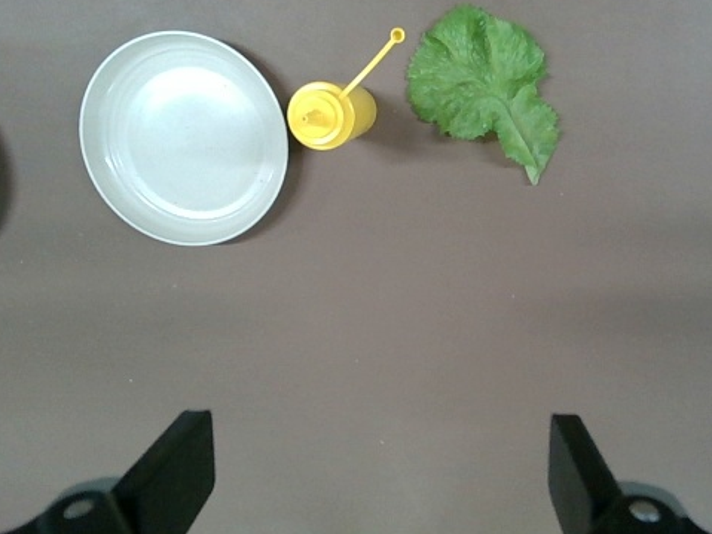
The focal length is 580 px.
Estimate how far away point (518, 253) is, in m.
0.56
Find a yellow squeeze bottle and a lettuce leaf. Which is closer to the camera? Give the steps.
Yellow squeeze bottle: at (329, 115), depth ≈ 39.0 cm
Lettuce leaf: at (477, 66), depth ≈ 51.3 cm
Depths: 39.0 < 51.3
Answer: yellow squeeze bottle
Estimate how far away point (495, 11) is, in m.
0.51
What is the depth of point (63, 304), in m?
0.60
